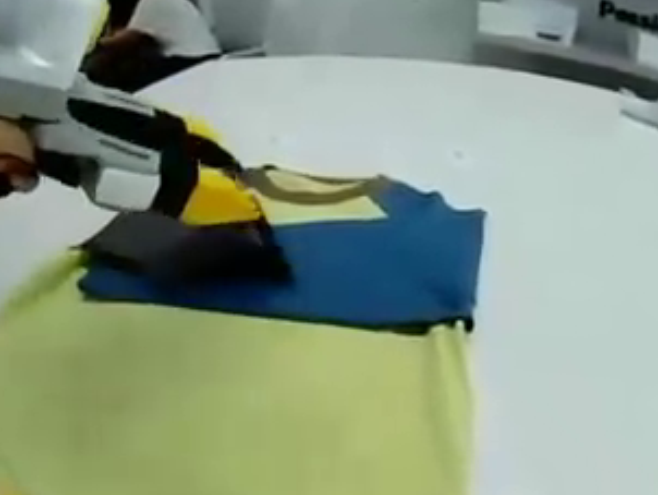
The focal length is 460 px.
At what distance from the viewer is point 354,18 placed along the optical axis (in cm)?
249.2

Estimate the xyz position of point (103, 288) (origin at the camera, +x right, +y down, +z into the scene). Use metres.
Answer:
(-0.172, 0.029, 0.321)

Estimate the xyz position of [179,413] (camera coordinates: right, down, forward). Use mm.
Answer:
(-82, 91, 233)

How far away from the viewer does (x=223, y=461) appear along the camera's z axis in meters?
0.21

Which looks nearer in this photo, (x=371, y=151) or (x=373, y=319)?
(x=373, y=319)

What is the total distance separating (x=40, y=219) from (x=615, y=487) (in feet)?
1.87

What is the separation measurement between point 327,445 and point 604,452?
0.15 metres

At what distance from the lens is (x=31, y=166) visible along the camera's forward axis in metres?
0.20

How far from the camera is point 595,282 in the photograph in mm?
316

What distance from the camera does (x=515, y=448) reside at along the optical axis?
0.21 meters

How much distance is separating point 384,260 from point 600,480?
0.688ft

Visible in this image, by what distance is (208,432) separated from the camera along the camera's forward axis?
222 millimetres

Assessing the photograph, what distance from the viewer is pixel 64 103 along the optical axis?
17.9 centimetres

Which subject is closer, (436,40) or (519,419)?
(519,419)

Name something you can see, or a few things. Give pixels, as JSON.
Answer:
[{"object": "blue folded band", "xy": [384, 267]}]

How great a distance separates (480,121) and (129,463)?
24.03 inches

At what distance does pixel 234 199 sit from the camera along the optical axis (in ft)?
0.82

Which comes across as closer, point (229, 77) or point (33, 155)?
point (33, 155)
